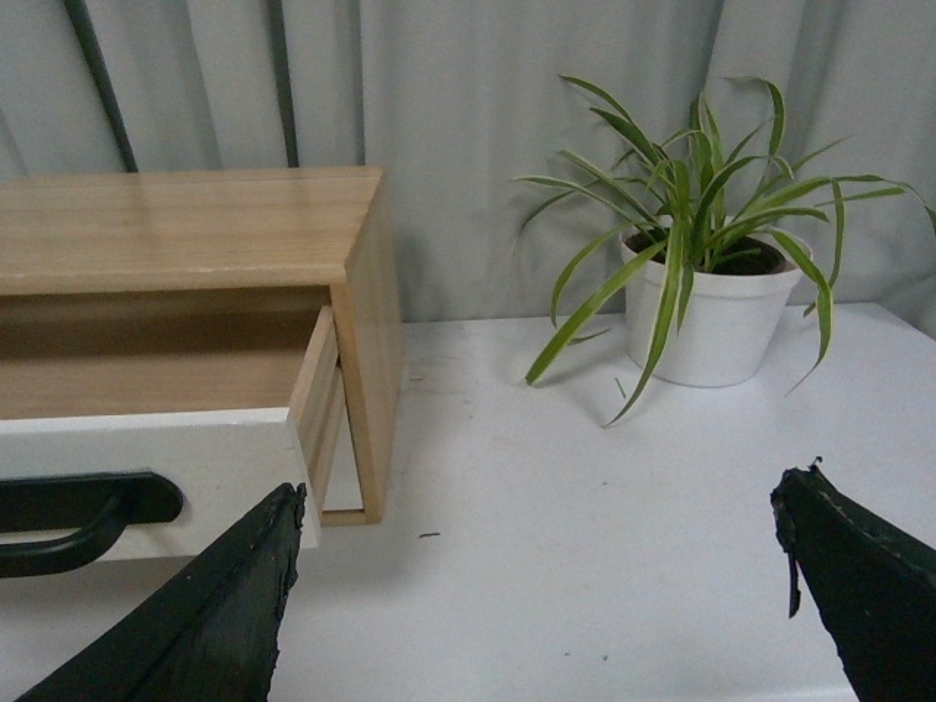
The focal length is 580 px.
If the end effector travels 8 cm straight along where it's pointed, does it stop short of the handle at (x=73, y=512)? yes
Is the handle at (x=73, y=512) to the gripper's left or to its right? left
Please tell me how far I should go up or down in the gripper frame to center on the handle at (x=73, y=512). down 10.9 cm
